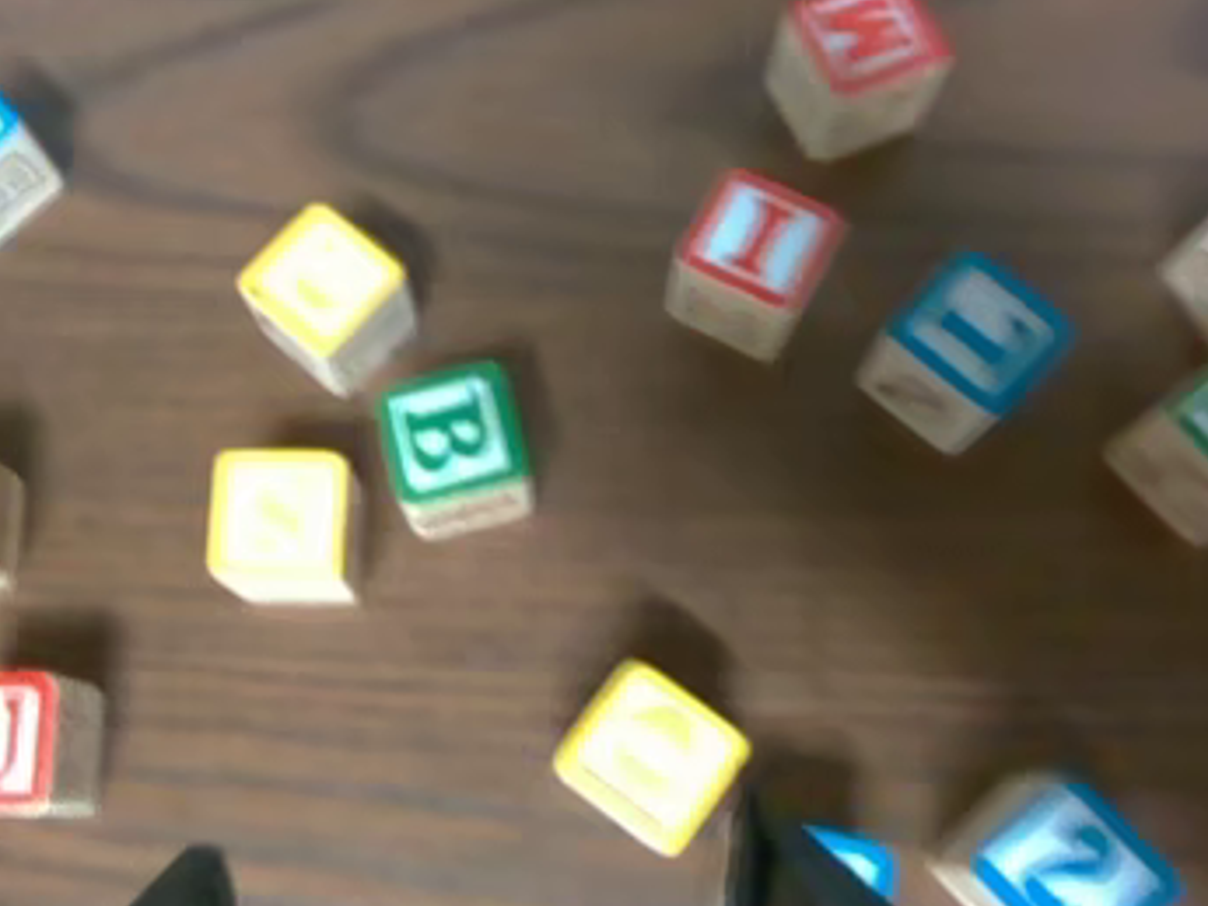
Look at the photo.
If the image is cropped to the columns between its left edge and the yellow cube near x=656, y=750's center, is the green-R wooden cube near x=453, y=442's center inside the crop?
yes
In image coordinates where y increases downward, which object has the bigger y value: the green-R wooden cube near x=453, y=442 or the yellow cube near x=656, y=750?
the yellow cube
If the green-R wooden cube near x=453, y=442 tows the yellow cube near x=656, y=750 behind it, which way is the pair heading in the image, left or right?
left
